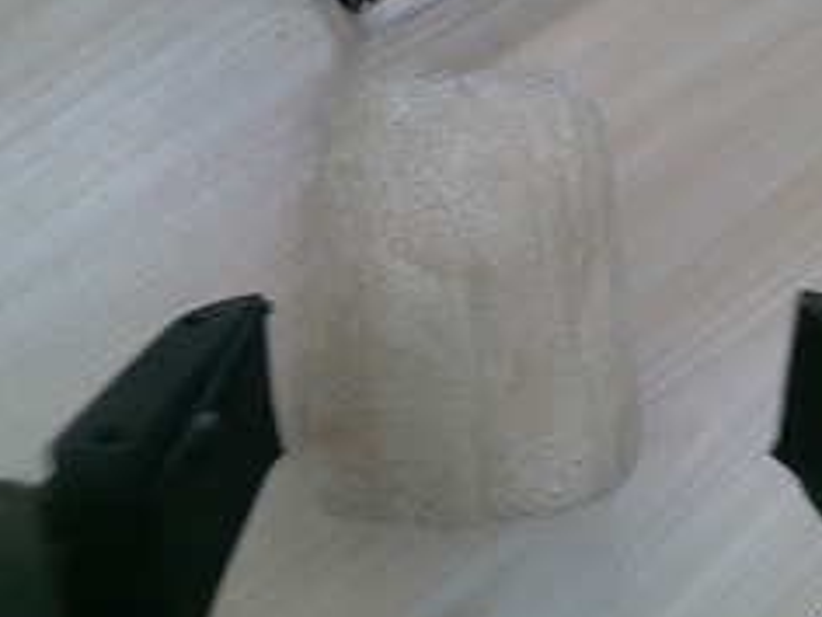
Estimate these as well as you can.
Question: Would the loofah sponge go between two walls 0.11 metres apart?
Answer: yes

